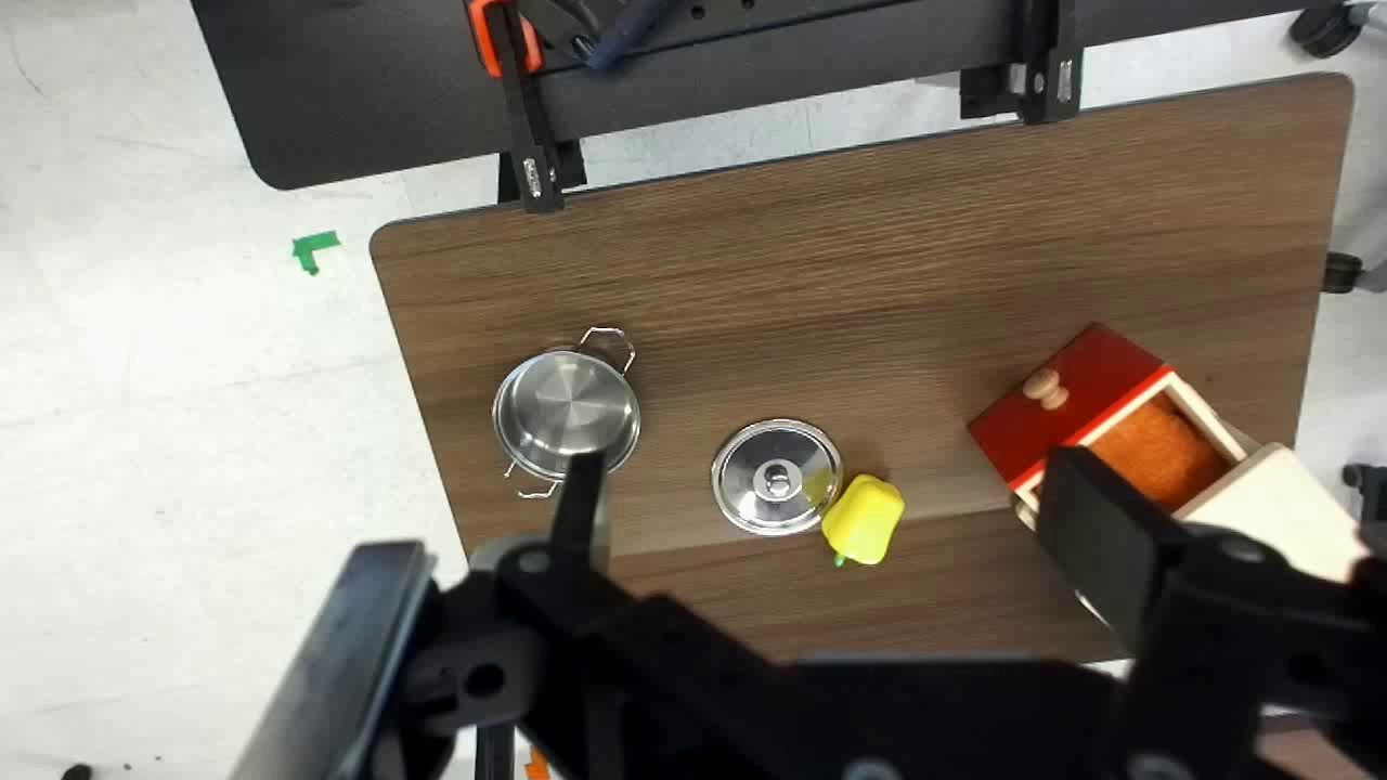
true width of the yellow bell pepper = 5.0 centimetres
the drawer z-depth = 51.8 centimetres
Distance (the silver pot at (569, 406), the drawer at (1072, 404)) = 34.0 centimetres
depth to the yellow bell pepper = 58.2 centimetres
